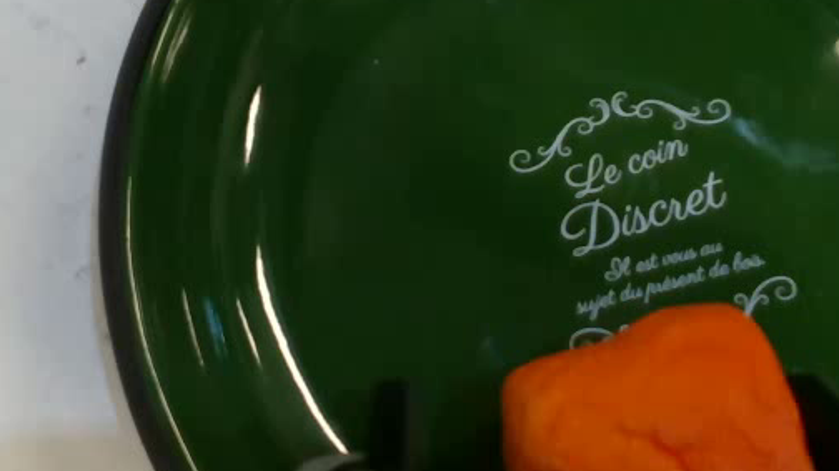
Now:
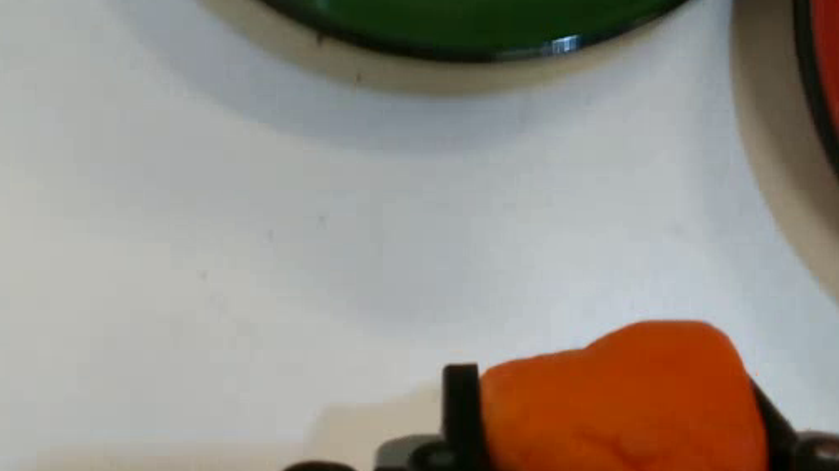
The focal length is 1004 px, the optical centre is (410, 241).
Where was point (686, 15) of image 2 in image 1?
out of view
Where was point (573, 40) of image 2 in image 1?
out of view
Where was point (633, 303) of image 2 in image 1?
out of view
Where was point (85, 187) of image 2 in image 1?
out of view
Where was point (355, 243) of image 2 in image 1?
out of view
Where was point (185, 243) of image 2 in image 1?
out of view
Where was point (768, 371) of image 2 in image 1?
out of view
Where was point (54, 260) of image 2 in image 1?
out of view
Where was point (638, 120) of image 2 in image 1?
out of view
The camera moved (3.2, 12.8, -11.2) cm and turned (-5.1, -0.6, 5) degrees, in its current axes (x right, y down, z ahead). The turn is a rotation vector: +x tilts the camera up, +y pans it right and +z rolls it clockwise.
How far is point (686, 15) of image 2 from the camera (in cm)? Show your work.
Same point in image 1: out of view, so can't triangulate
Depth by eye ≈ 32.9 cm
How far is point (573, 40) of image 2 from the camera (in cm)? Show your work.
Same point in image 1: out of view, so can't triangulate
Depth by eye ≈ 28.9 cm
